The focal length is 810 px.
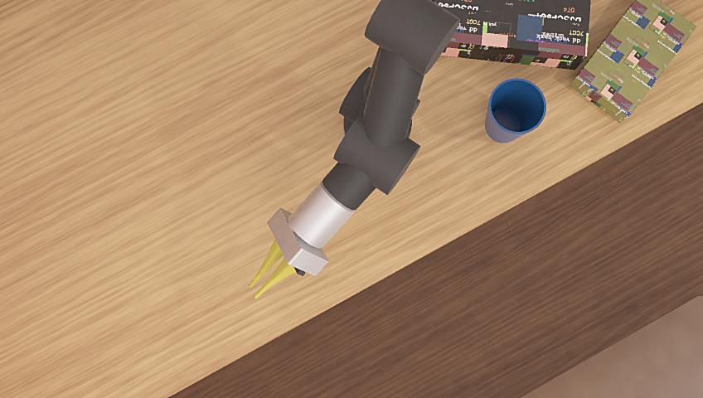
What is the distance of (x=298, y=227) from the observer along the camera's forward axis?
0.98 metres

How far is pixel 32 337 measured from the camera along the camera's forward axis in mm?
1108

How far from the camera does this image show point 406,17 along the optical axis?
854mm

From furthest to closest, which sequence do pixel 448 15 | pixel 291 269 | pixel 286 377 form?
pixel 286 377 → pixel 291 269 → pixel 448 15

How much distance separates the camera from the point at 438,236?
1.13 metres

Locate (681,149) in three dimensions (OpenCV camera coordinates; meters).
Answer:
(0.750, -0.112, 1.848)

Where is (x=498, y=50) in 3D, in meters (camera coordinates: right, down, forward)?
(0.203, -0.205, 1.120)

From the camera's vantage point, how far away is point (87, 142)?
1150mm

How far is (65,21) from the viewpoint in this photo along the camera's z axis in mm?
1178

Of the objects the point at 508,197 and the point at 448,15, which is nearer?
the point at 448,15

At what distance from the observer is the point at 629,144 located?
185.0 cm

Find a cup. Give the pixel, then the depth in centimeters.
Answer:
(514, 109), 114.5 centimeters

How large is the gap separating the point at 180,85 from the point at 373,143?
36.5 cm

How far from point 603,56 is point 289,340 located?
960mm

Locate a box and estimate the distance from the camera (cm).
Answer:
(632, 57), 112.8 cm

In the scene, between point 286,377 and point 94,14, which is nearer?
point 94,14

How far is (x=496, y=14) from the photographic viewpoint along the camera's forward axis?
1114mm

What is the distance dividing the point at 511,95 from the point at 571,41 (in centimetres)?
11.1

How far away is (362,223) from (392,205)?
0.05 metres
